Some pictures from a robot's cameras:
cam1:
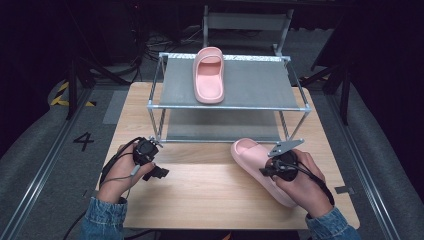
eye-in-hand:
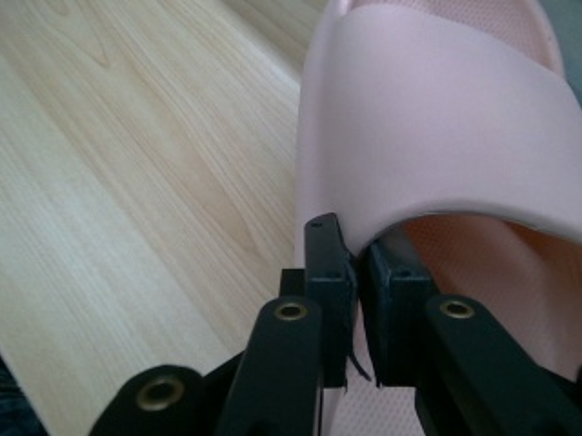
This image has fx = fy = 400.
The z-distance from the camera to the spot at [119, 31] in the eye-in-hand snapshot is 24.3 cm.
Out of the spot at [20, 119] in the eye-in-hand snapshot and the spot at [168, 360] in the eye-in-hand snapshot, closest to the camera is the spot at [168, 360] in the eye-in-hand snapshot.
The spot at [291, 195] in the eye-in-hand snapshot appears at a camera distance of 20.6 cm.
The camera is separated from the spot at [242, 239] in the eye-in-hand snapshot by 20.1 cm.
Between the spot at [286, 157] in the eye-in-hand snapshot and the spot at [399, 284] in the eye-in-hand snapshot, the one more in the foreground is the spot at [399, 284] in the eye-in-hand snapshot.
